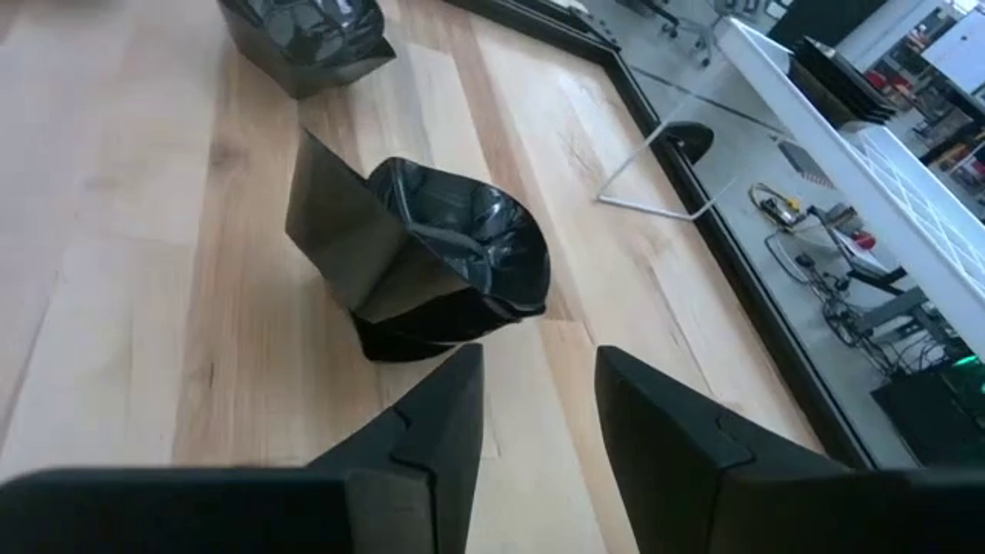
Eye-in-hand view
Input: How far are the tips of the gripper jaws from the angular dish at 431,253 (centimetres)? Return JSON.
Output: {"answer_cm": 6.4}
